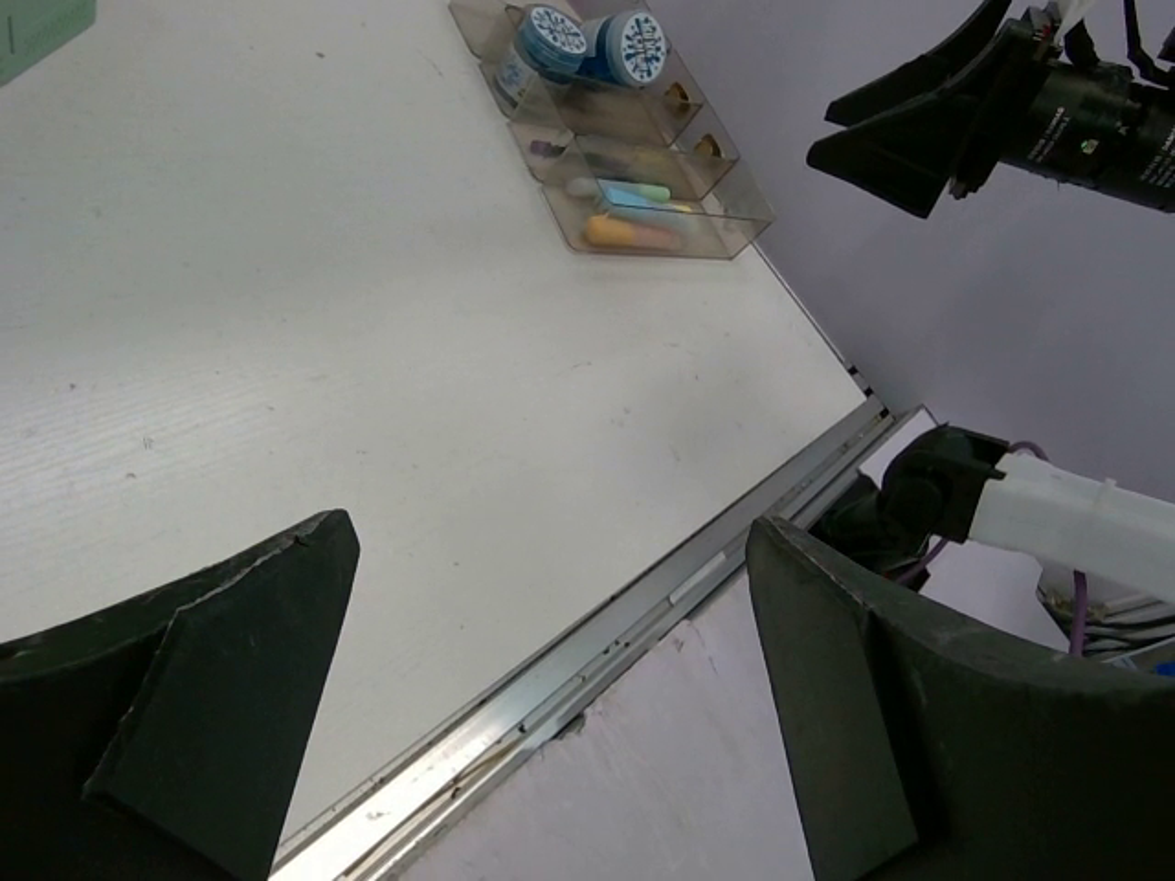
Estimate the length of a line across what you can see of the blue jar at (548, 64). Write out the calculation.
Actual span ≈ 6.1 cm
Opposite edges: (510, 46), (571, 75)
Span in pixels = √((571 - 510)² + (75 - 46)²) = 68 px
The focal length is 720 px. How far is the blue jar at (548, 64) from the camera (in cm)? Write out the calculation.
Distance from the camera = focal length · actual span / span in pixels = 720 · 6.1 / 68 = 64.6 cm
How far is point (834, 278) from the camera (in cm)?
83.0
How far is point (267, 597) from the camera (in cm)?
11.1
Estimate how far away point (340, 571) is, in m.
0.145
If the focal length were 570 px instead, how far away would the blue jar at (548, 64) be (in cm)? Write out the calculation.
Distance from the camera = focal length · actual span / span in pixels = 570 · 6.1 / 68 = 51.1 cm
